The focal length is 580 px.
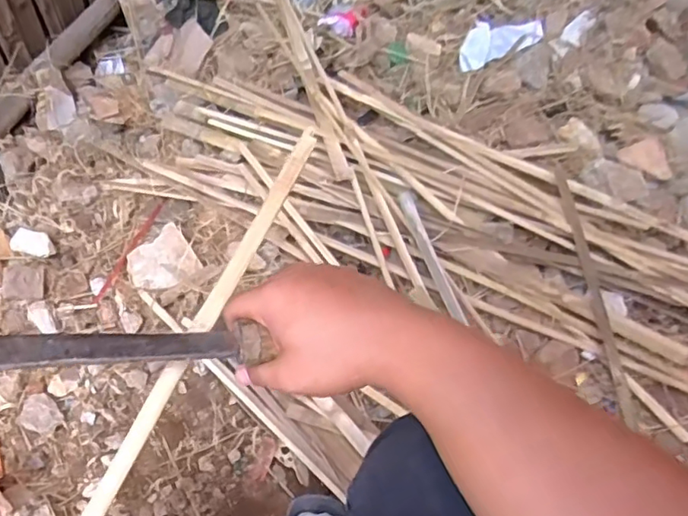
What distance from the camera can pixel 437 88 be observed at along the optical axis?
1.157m

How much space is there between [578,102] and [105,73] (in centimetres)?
89.1

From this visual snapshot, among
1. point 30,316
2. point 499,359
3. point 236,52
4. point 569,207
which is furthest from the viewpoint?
point 236,52

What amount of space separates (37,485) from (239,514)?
27.3cm

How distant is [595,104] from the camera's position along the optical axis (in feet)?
4.011

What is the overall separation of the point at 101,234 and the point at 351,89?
511 millimetres

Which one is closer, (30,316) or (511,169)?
(30,316)

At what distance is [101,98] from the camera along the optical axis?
3.398ft

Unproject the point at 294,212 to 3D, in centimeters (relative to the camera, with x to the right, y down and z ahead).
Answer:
(-8.5, -6.6, 93.4)

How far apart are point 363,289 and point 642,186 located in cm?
85.5

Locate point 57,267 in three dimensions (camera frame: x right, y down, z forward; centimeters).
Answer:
(-43.7, 1.5, 83.6)

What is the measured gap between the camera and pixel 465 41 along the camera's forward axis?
50.23 inches

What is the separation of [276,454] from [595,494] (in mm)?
548

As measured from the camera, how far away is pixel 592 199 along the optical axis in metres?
1.036

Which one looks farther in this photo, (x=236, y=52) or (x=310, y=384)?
(x=236, y=52)

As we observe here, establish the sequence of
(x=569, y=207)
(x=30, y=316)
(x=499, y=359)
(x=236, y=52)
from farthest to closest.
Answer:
1. (x=236, y=52)
2. (x=569, y=207)
3. (x=30, y=316)
4. (x=499, y=359)

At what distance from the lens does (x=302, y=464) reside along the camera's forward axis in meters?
0.775

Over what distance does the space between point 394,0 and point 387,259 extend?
643 mm

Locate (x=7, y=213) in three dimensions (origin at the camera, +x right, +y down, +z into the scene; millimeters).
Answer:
(-523, -68, 853)

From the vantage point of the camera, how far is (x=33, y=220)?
862mm

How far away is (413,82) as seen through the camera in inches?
46.85

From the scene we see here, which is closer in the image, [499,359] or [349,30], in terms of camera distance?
[499,359]

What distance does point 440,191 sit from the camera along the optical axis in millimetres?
984
